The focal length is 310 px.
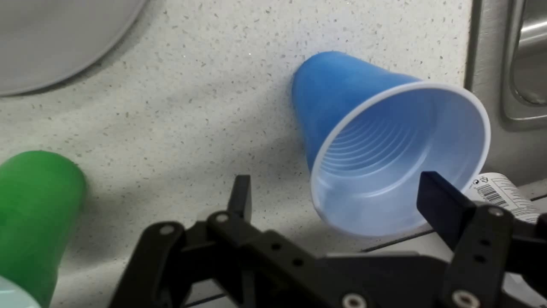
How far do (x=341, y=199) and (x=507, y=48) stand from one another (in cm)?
20.7

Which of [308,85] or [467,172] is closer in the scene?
[467,172]

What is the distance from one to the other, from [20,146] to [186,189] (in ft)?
0.413

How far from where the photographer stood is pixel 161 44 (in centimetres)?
21.5

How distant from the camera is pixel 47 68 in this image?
20.0cm

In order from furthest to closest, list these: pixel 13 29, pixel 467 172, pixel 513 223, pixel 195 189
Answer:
pixel 195 189, pixel 13 29, pixel 467 172, pixel 513 223

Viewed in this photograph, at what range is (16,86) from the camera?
200 millimetres

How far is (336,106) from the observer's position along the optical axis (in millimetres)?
145

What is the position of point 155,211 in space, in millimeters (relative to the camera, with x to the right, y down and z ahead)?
(-110, 55, 285)

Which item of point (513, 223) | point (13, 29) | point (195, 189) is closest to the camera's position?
point (513, 223)

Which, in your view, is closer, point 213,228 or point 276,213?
point 213,228

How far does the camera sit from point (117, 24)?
0.193m

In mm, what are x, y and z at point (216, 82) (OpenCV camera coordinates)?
(-45, -51, 235)

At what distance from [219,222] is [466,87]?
0.267 meters

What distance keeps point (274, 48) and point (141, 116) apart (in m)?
0.113

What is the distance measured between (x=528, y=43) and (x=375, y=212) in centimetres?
21.8

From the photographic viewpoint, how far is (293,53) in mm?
234

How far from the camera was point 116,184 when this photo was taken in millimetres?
264

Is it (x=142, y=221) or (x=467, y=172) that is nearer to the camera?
(x=467, y=172)

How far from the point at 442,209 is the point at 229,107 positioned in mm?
166

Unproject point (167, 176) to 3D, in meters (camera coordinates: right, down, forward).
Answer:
(-0.094, 0.022, 0.269)

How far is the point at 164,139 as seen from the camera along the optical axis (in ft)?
0.823

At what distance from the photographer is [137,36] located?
21.0 cm
